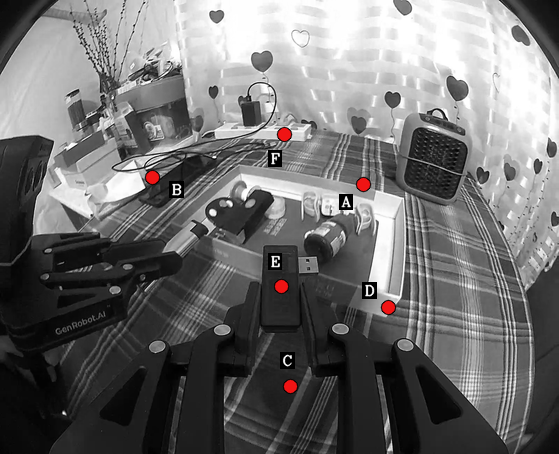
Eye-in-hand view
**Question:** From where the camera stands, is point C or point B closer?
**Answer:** Point C is closest.

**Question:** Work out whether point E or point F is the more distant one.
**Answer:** Farther: point F

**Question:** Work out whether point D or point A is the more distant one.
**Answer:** Point A is deeper.

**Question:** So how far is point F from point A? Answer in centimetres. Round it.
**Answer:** Close to 25 cm.

